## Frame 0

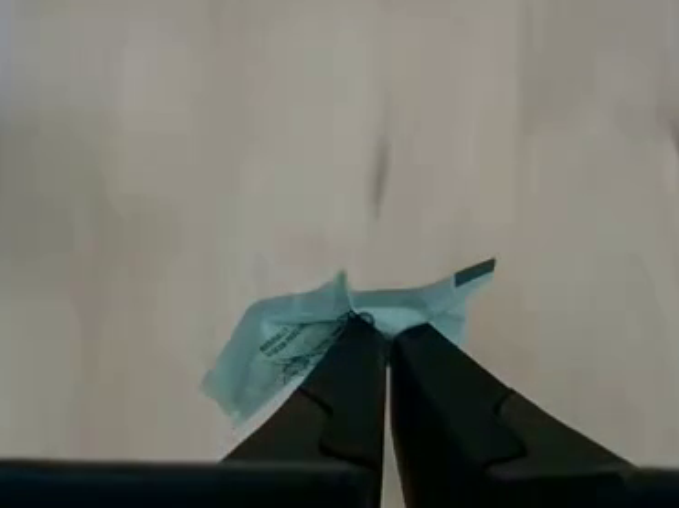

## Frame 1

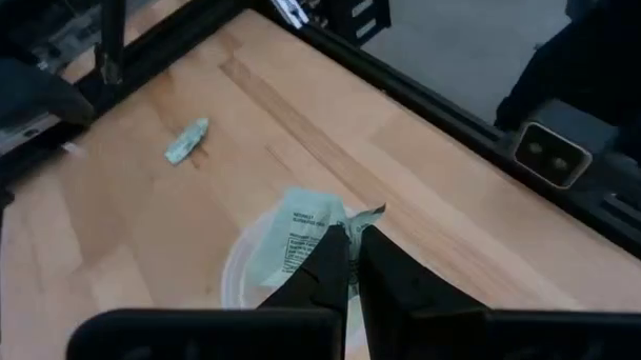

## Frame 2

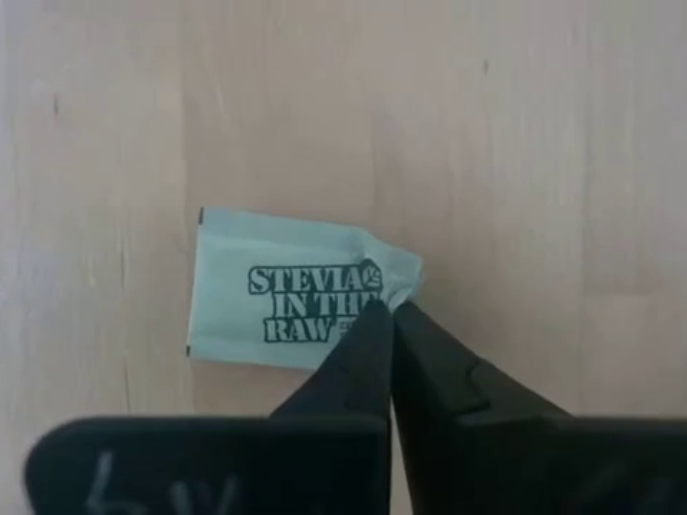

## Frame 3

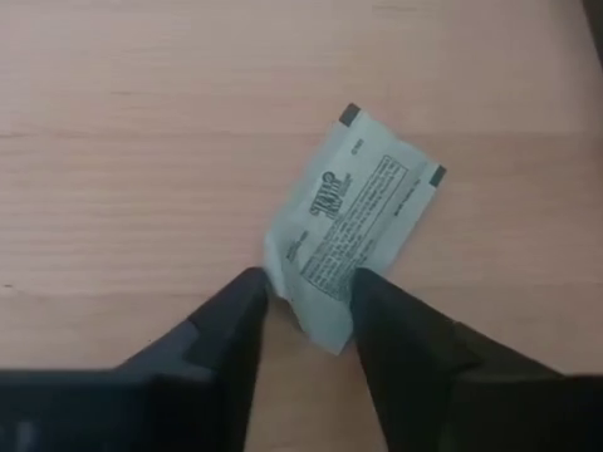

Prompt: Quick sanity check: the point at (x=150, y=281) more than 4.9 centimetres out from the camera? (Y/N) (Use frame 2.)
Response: Y

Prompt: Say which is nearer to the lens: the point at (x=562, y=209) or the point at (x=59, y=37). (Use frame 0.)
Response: point at (x=562, y=209)

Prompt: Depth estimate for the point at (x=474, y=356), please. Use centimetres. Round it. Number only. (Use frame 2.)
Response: 8

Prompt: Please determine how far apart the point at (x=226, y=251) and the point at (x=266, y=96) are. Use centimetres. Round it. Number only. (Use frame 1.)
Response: 17

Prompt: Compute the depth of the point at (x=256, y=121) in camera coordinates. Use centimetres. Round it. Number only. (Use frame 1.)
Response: 35

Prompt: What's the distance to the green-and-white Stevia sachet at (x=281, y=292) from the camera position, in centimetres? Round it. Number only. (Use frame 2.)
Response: 10

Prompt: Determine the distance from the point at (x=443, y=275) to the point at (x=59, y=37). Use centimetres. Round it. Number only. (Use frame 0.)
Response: 16

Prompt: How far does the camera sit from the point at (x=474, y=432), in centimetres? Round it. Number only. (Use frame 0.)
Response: 6

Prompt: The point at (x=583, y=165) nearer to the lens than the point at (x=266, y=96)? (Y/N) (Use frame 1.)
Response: Y

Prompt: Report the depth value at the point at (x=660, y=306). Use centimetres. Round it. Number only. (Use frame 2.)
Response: 9

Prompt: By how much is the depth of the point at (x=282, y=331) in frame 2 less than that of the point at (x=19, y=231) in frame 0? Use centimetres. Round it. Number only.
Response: 10

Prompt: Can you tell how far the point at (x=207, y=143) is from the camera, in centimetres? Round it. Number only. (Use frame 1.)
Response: 36

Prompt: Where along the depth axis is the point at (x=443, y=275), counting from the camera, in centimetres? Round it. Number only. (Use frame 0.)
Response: 18

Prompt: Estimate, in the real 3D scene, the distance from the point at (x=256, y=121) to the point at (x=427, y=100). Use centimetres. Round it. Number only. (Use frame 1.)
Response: 17

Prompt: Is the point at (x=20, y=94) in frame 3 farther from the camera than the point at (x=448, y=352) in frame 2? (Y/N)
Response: Y

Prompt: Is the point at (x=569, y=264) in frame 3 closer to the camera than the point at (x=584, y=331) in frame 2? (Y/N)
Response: N

